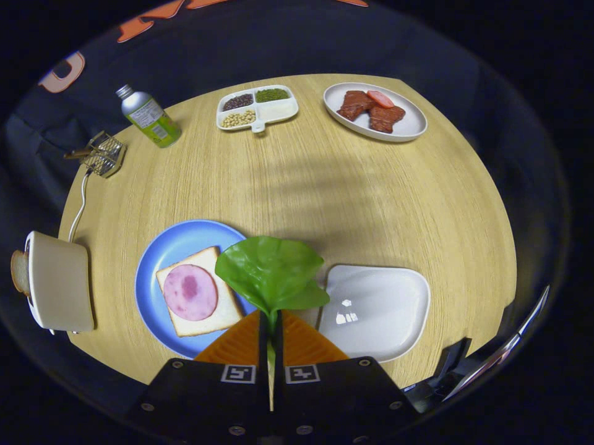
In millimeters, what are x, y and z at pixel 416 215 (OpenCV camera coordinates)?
(170, -13, 253)

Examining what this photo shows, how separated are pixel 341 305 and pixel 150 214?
1.122ft

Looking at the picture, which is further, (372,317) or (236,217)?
(236,217)

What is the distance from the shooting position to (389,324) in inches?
8.11

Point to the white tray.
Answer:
(375, 308)

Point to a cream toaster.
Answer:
[57,282]

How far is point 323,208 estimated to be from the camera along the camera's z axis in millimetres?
270

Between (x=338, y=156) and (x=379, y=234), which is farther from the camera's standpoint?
(x=338, y=156)

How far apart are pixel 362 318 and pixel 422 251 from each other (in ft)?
0.426

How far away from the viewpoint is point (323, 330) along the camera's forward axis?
209 mm

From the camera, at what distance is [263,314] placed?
0.126 m

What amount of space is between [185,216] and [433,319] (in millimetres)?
409

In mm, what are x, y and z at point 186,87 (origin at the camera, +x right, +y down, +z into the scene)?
(-312, -482, 412)

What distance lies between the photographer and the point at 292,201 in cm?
27.7

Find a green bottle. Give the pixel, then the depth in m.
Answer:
(150, 116), 0.250 m

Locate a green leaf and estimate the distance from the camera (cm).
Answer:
(270, 271), 14.8 cm

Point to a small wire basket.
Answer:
(102, 154)

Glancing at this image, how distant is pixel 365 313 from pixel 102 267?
472 mm

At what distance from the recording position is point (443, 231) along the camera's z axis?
0.240 metres

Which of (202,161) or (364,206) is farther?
(202,161)

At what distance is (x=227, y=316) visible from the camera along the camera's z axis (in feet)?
0.671

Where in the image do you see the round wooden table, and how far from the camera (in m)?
(304,185), 0.283 m

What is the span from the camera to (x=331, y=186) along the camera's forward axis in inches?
10.98
